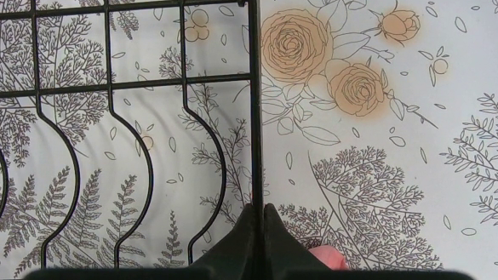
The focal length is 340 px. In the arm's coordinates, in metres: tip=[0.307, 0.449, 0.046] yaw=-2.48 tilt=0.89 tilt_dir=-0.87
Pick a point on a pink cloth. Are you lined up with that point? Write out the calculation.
Pink cloth: pixel (327, 254)
Spot straight below the gripper: (263, 205)
Gap right in the picture ≈ 0.032 m
Gap up in the picture ≈ -0.022 m
Picture right, in the arm's axes = (cos(yaw), sin(yaw)) = (cos(-2.48), sin(-2.48)) = (-0.789, -0.614)
Picture up, in the arm's axes = (-sin(yaw), cos(yaw)) = (0.614, -0.789)
Move = gap right × picture right + gap up × picture up = 0.032 × (-0.789, -0.614) + (-0.022) × (0.614, -0.789) = (-0.039, -0.002) m
New position = tip + move = (0.307, 0.449) + (-0.039, -0.002) = (0.268, 0.447) m
Distance to move = √((-0.039)² + (-0.002)²) = 0.039 m
Lined up (within 0.02 m)? 0.039 ≥ 0.02, so no
